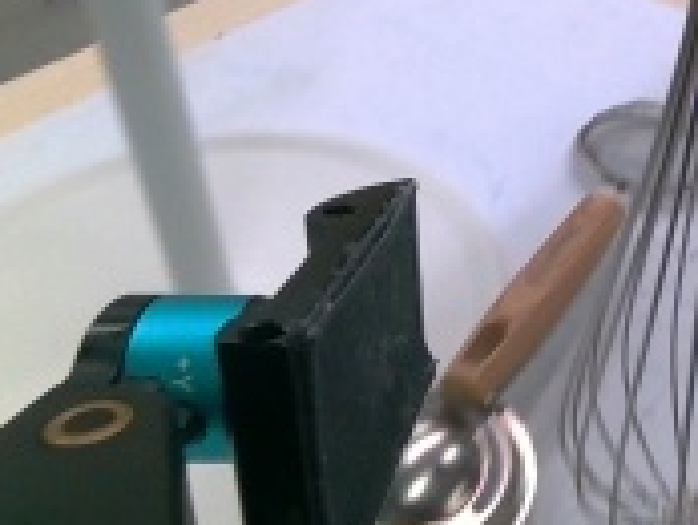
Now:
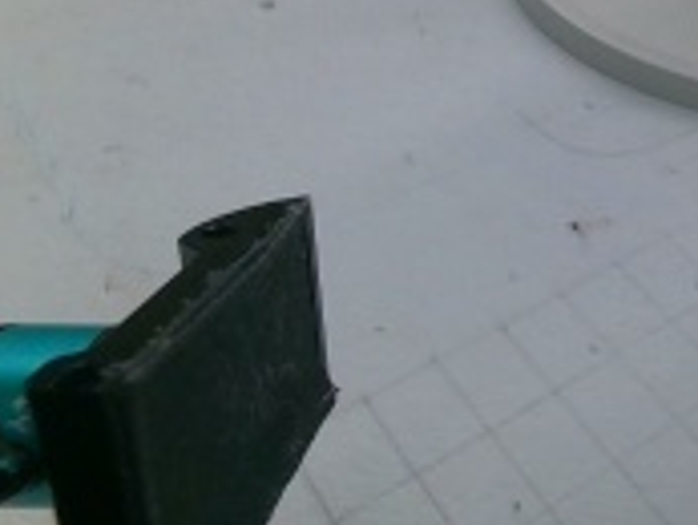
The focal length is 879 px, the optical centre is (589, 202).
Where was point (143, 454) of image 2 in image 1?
on the gripper
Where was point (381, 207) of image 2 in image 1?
out of view
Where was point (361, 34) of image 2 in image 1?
out of view
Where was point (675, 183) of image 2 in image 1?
out of view
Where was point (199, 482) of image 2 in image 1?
on the gripper
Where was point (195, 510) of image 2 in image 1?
on the gripper
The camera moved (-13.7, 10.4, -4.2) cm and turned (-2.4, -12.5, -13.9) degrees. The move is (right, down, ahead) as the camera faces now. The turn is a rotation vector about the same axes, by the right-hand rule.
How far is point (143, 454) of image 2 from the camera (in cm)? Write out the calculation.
Match in image 1: it moves with the camera, so can't triangulate
Depth by eye: about 6.2 cm
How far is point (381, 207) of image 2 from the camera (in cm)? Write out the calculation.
Match in image 1: out of view, so can't triangulate
Depth by eye: about 25.4 cm
